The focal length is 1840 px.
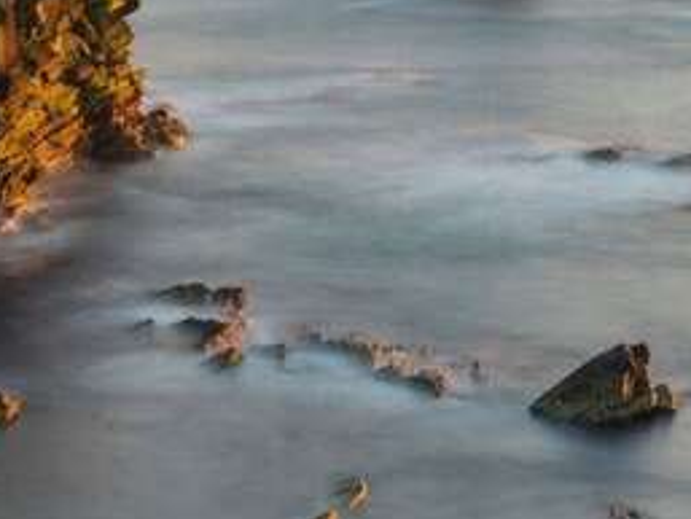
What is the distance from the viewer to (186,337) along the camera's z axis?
4492 cm

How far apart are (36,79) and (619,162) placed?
22054 mm

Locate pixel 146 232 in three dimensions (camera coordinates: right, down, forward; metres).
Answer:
(-6.07, -0.81, 56.05)

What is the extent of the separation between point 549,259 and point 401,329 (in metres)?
9.01

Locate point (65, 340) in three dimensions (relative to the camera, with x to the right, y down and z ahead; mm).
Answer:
(-6798, 1967, 44632)

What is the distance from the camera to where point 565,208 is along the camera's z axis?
6114 centimetres

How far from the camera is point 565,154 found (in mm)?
70772

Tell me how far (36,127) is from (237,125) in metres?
15.6

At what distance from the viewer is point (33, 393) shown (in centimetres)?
4057

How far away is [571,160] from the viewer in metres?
69.6

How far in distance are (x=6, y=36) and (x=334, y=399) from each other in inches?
909

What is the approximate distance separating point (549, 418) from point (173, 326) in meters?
10.6

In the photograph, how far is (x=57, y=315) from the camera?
4673 cm

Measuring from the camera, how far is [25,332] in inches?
1778

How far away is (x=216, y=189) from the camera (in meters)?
62.4

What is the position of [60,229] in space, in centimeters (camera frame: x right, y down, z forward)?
(-867, -89, 5572)

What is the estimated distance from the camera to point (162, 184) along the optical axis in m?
63.0
